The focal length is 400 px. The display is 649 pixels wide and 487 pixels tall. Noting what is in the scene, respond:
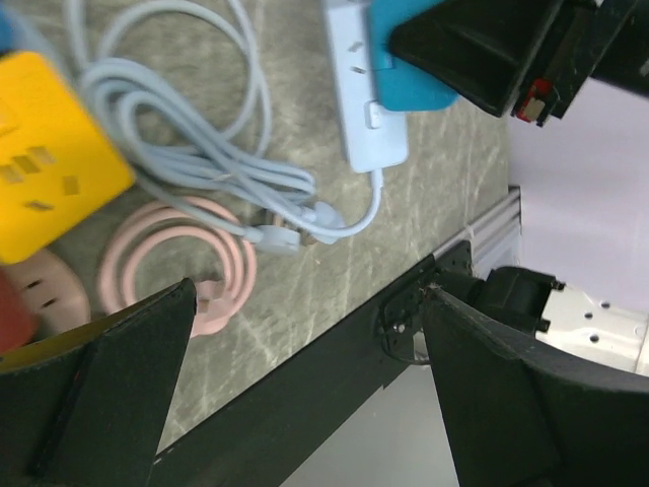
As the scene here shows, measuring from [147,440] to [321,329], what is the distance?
29.2 cm

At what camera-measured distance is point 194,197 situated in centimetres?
28.5

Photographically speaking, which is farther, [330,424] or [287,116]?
[330,424]

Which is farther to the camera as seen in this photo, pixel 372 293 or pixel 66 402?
pixel 372 293

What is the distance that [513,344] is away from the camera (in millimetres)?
89

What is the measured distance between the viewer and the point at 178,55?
0.261 metres

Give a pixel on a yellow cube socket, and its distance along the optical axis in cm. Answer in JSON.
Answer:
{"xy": [50, 162], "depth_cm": 15.0}

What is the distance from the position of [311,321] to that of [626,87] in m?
0.296

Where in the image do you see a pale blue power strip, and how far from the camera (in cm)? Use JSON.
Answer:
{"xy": [360, 111], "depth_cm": 25.6}

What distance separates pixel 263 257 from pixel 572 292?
30.2 centimetres

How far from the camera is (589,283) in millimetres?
662

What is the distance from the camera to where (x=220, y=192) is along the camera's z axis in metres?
0.298

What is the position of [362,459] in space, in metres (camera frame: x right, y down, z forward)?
(0.048, 0.258, 0.478)

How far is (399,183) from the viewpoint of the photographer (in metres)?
0.446

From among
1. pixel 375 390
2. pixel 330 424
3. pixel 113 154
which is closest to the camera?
pixel 113 154

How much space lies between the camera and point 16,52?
0.139 meters

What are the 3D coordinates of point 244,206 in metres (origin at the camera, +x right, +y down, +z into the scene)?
(-0.062, -0.031, 0.315)

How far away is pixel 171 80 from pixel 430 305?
0.226m

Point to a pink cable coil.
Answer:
[238,269]

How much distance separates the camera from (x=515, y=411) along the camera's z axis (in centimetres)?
7.6
